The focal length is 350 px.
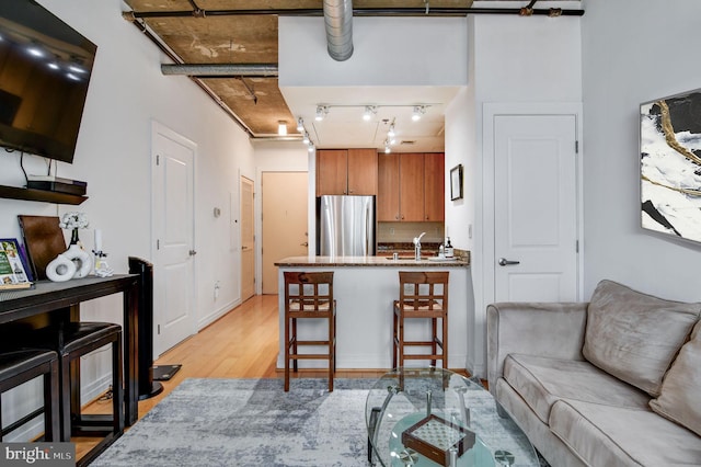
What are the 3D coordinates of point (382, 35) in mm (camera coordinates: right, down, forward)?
(281, -1717, 3080)

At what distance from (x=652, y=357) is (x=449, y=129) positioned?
2.68 metres

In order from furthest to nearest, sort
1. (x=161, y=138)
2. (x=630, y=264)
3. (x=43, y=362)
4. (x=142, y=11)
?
(x=161, y=138) > (x=142, y=11) > (x=630, y=264) > (x=43, y=362)

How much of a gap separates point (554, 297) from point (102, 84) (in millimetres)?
3912

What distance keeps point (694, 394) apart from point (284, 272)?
2443mm

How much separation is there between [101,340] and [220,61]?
3159mm

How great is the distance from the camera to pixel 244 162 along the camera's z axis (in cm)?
610

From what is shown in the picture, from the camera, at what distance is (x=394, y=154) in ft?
19.1

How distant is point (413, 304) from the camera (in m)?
2.80

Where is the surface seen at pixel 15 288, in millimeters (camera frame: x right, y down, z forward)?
(-1553, 257, 1646)

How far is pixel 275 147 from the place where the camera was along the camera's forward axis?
21.7 ft

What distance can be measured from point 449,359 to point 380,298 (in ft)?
2.67

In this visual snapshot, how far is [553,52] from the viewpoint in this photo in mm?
2928

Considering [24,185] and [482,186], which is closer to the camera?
[24,185]

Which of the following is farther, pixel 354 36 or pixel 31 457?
pixel 354 36

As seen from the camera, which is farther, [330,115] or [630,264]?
[330,115]

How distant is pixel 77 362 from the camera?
222 centimetres

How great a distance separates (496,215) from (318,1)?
2265mm

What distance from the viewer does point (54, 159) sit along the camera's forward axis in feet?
6.97

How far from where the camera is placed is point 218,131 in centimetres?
494

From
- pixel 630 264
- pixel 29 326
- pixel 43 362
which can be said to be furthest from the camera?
pixel 630 264

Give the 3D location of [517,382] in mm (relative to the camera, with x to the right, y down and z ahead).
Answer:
(937, 832, 1989)

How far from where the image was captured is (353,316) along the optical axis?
3.20 metres
